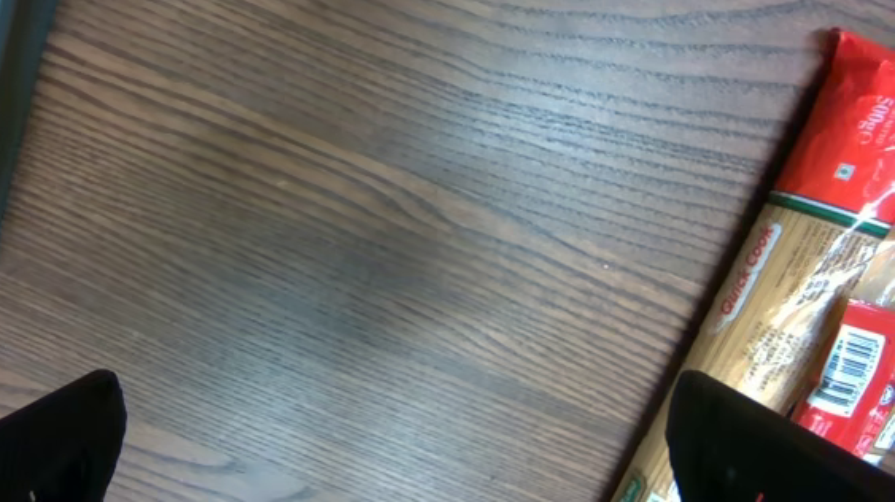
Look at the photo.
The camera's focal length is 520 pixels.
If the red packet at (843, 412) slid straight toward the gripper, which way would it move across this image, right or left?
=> left
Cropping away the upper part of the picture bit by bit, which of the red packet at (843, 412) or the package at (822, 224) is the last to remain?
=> the red packet
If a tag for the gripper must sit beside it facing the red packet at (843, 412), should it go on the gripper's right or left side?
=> right
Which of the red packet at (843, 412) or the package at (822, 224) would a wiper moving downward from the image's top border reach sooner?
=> the package
